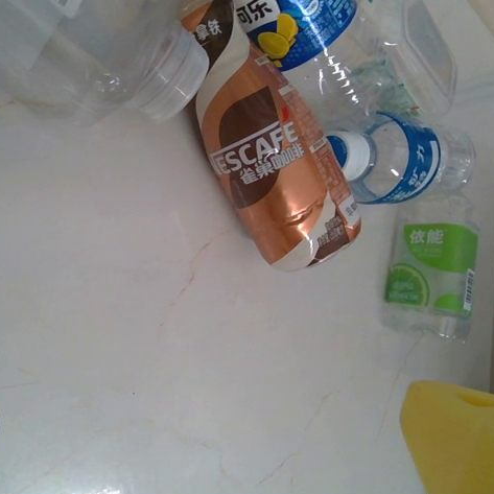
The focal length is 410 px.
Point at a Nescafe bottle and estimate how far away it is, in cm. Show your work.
Position in the image: (283, 168)
Endpoints: (208, 160), (308, 108)
Size in the image = √((308 - 208)² + (160 - 108)²) = 113 px
True size ≈ 5.5 cm
Depth = focal length × true size / size in the image = 410 × 5.5 / 113 = 20.0 cm
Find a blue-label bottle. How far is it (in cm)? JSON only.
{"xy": [398, 157], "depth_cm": 25.9}
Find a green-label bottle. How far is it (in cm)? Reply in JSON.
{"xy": [431, 266], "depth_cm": 34.1}
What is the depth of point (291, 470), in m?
0.287
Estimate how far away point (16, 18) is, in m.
0.123
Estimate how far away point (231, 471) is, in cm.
24.9
